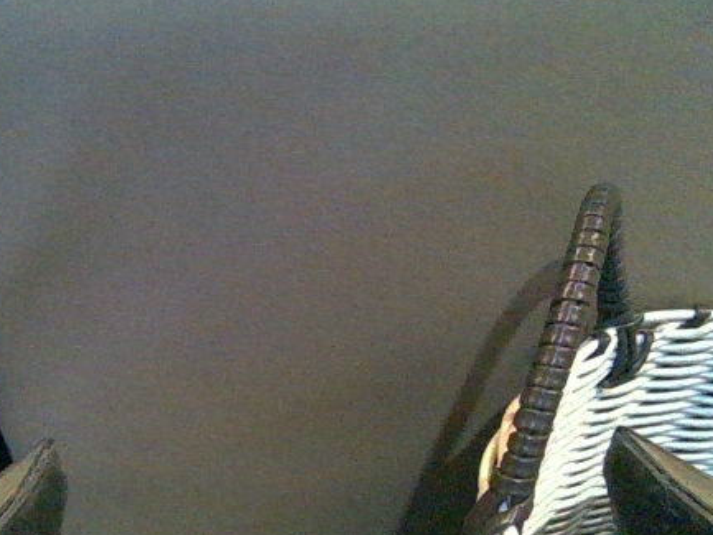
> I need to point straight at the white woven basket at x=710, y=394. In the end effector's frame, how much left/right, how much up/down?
right: 21 centimeters, down: 13 centimeters
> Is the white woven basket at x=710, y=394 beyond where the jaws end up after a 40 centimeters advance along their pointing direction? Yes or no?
no
